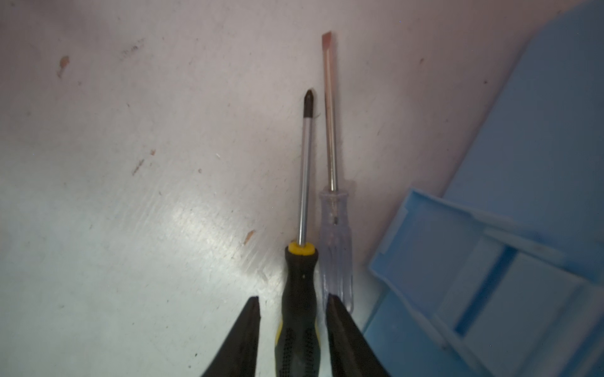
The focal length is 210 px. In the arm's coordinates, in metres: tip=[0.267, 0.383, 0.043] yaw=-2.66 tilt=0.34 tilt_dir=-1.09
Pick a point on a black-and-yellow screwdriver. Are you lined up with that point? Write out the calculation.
Black-and-yellow screwdriver: at (296, 342)
Spot straight below the gripper: (288, 289)
Gap right in the image ~ 0.004 m
Gap up in the image ~ -0.024 m
Image right, in the arm's axes = (cos(yaw), sin(yaw)) = (cos(-2.66), sin(-2.66)) = (-0.886, -0.463)
Image up, in the arm's axes = (-sin(yaw), cos(yaw)) = (0.463, -0.886)
Move = gap right * image right + gap up * image up = 0.004 * (-0.886, -0.463) + (-0.024) * (0.463, -0.886) = (-0.015, 0.019) m
Target = tip + move = (0.267, 0.383) + (-0.015, 0.019) = (0.252, 0.402) m
Distance to move = sqrt((-0.015)**2 + 0.019**2) = 0.024 m
Lined up (within 0.02 m)? 0.024 >= 0.02, so no
